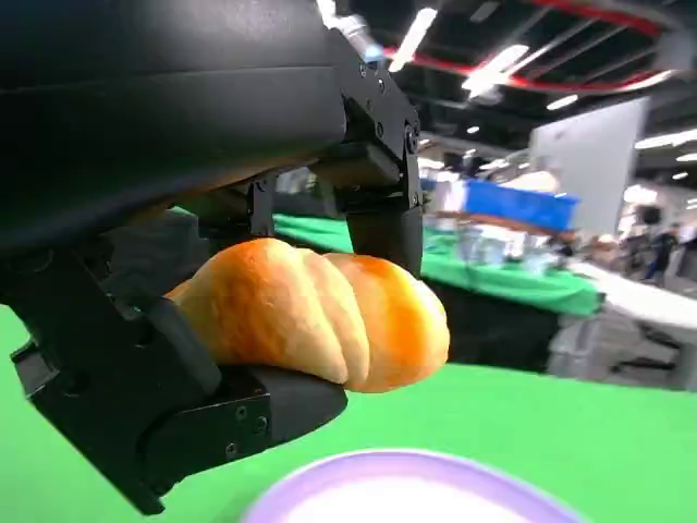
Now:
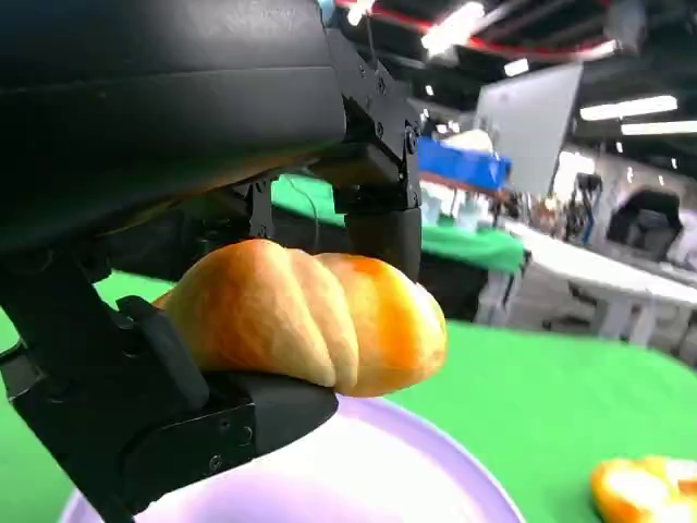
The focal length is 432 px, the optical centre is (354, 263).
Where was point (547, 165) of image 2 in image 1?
[612, 201]
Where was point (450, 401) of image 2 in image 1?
[551, 468]
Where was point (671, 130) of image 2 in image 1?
out of view
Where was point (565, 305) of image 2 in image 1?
[634, 347]
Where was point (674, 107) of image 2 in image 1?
out of view
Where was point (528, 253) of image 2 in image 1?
[602, 295]
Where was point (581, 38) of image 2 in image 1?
[630, 71]
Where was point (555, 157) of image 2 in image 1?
[621, 192]
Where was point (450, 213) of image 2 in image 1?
[516, 256]
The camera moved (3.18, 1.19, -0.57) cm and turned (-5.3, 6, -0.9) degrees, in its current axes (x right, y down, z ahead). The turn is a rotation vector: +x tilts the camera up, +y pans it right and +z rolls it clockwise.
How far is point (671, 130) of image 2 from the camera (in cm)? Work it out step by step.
Match in image 1: out of view, so can't triangulate
Depth ≈ 421.8 cm
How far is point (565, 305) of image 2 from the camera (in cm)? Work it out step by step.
Match in image 1: (634, 347)
Lens distortion: small
Corrected for the turn = (634, 347) rotated by (5.3, -6, 0.9) degrees = (570, 306)
Disparity in x = 570 - 565 = 5 px, too small to triangulate
Depth ≈ 257.2 cm
